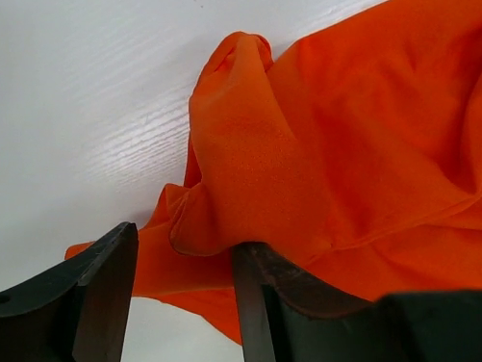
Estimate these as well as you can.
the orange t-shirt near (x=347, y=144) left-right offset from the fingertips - 9.8 cm to the right
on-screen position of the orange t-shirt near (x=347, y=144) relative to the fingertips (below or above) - above
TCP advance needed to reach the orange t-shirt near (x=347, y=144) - 8.2 cm
